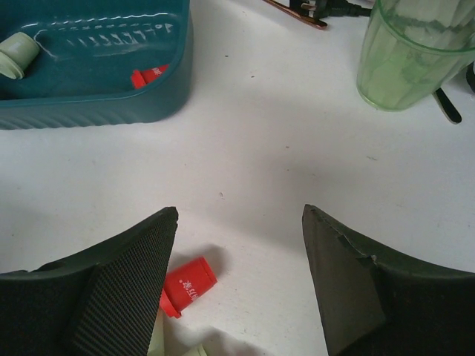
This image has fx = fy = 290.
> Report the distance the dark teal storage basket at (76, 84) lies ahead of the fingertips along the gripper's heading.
19.1 centimetres.
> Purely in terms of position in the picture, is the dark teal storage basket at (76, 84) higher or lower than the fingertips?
Higher.
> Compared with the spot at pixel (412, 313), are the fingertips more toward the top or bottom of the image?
Top.
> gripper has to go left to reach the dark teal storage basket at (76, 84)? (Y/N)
Y.
